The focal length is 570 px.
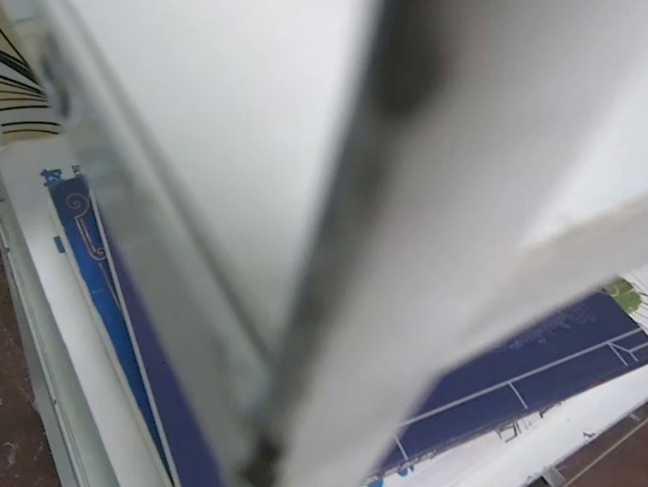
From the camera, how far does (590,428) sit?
0.751 feet

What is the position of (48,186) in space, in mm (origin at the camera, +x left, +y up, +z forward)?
(116, 22, 225)

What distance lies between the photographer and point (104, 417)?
17.8 cm

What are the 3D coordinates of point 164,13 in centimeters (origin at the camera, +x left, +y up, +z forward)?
(1.9, 2.6, 6.4)

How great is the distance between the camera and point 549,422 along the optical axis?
227mm

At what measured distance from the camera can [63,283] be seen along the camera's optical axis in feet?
0.67

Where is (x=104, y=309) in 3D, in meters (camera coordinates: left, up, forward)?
(0.080, -0.022, 0.200)

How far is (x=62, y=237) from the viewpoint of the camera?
21.4 centimetres

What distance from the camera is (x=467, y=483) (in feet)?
0.67

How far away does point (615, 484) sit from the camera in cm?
45.6

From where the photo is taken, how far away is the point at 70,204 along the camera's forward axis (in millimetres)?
222

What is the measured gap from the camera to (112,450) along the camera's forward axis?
0.17 metres
